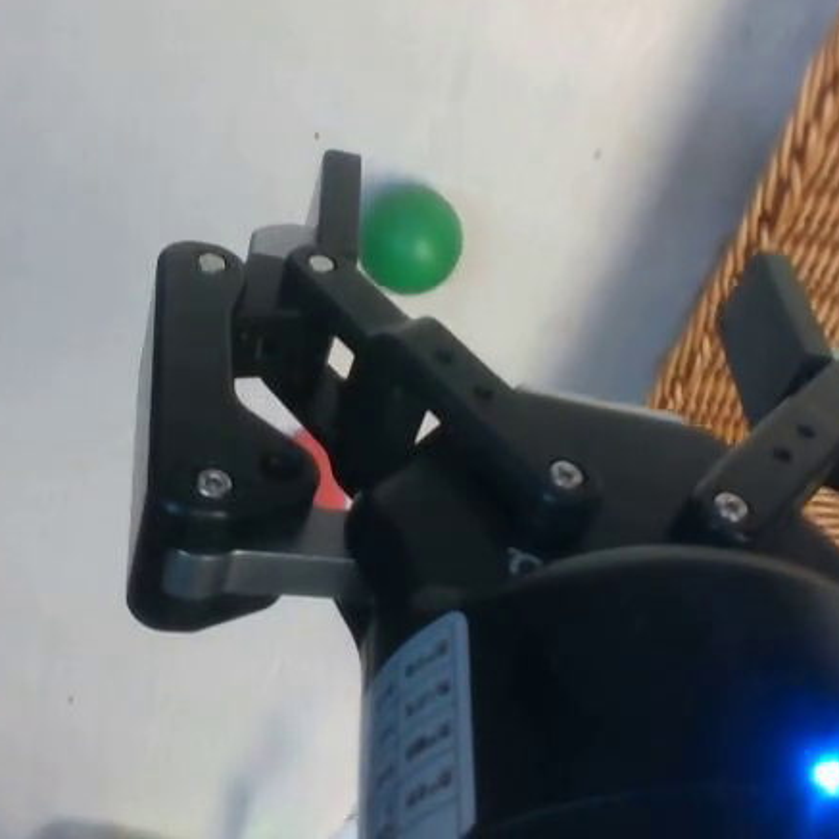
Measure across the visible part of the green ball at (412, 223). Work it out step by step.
Physical size ≈ 4.6 cm
Edge pixels: (412, 181), (412, 294)
Size in pixels = 294 - 181 = 113 px
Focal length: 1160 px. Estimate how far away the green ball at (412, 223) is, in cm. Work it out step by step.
Distance from the camera = focal length · physical size / size in pixels = 1160 · 4.6 / 113 = 47.2 cm
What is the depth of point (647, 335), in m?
0.532
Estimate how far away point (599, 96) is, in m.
0.457
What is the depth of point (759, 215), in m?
0.425
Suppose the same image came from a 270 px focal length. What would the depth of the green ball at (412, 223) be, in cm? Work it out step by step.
Distance from the camera = focal length · physical size / size in pixels = 270 · 4.6 / 113 = 11.0 cm
